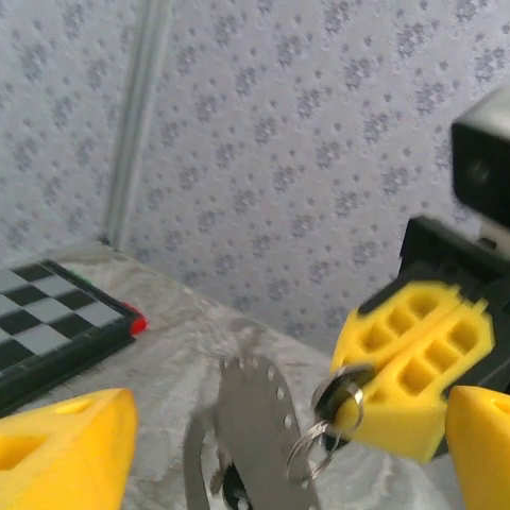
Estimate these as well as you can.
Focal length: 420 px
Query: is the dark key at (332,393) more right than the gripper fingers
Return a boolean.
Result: true
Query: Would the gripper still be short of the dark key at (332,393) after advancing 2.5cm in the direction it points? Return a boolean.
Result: true
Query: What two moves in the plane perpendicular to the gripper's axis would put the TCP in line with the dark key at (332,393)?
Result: right: 1.4cm, down: 2.8cm
